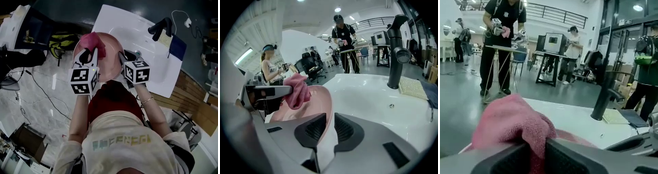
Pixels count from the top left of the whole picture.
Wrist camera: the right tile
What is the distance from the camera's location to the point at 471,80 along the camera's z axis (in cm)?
165.1

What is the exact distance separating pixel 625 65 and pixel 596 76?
4.360 feet

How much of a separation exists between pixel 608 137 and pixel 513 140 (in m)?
0.334

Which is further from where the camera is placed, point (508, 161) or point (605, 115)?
point (605, 115)

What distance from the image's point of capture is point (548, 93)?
205.8cm

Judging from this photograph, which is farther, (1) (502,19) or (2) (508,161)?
(1) (502,19)

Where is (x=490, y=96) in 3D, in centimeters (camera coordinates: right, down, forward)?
(-78.4, 12.8, 128.7)

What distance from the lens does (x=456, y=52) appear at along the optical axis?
8.557 feet

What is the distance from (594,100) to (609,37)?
355.2 centimetres

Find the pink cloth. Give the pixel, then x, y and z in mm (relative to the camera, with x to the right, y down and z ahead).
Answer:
[513,118], at (-35, 33, 100)

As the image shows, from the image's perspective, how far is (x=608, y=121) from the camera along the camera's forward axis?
35.9 cm

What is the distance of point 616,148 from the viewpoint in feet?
0.556

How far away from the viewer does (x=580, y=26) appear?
525.1cm

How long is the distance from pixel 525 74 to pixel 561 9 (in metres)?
4.344

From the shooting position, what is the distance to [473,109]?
0.992 meters

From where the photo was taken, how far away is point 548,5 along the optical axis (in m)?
4.639

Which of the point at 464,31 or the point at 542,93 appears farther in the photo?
the point at 464,31

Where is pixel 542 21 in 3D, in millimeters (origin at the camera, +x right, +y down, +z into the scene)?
(-289, -3409, 4891)
